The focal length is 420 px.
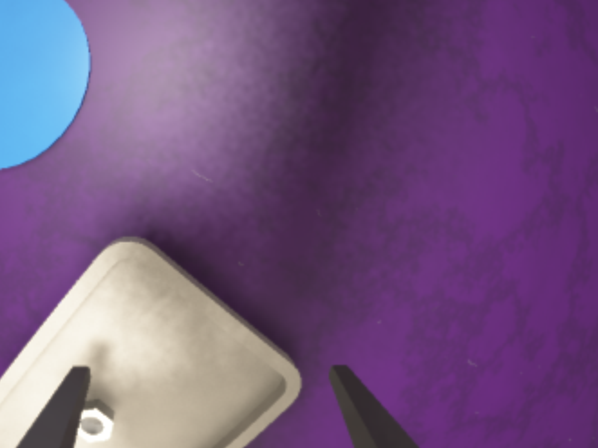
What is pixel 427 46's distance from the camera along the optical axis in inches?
8.13

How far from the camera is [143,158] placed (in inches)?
6.87

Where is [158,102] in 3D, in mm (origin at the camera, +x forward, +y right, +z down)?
(173, -60, -54)

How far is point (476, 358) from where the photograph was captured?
0.819 feet

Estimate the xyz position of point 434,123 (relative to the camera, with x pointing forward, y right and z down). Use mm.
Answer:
(214, 73, -52)

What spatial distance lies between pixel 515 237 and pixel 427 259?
69 mm

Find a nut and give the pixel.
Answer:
[96, 429]

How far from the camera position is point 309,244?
0.667 ft

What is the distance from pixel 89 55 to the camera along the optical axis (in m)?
0.157

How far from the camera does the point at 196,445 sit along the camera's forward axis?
0.201 meters

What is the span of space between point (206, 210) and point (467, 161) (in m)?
0.143

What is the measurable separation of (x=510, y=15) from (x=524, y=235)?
0.134 meters

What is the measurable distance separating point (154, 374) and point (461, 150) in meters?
0.198

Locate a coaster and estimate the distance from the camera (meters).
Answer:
(2, 74), 0.146 meters

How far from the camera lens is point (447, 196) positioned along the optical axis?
222mm

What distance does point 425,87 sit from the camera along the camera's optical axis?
0.686 feet

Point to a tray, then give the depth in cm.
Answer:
[147, 383], 18.8 cm
